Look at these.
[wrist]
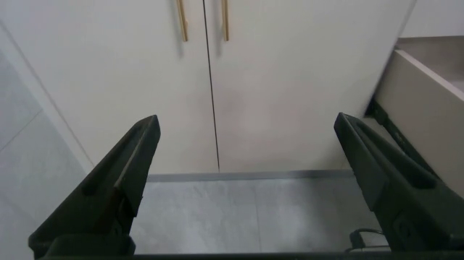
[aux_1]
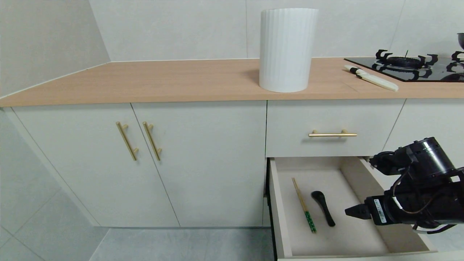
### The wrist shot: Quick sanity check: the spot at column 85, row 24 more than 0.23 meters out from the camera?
Yes.

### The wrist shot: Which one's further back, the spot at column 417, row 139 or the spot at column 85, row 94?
Ranking the spot at column 417, row 139 and the spot at column 85, row 94 by depth, the farther comes out as the spot at column 85, row 94.

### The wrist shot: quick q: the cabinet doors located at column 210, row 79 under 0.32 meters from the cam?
No.

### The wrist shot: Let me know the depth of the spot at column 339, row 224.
Judging by eye, the spot at column 339, row 224 is 0.790 meters from the camera.

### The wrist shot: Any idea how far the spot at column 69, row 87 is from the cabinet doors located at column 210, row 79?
Going straight from the spot at column 69, row 87 to the cabinet doors located at column 210, row 79 covers 0.336 meters.

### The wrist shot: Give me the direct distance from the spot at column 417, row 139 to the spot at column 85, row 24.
The distance separating the spot at column 417, row 139 and the spot at column 85, row 24 is roughly 0.726 meters.

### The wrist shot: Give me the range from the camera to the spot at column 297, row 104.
The range from the camera to the spot at column 297, row 104 is 0.623 meters.

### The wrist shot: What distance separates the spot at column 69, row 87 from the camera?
From the lens, the spot at column 69, row 87 is about 0.546 meters away.

